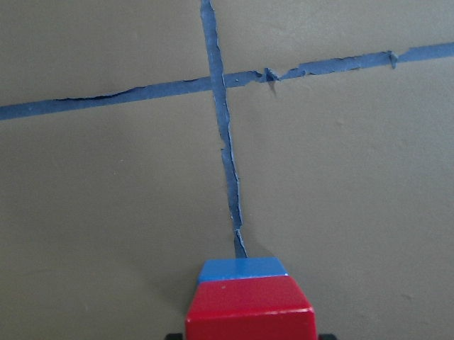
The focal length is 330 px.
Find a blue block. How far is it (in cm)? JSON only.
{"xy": [215, 272], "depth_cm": 19.4}
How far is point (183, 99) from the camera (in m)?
0.235
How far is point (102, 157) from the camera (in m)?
0.233
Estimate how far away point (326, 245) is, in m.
0.228
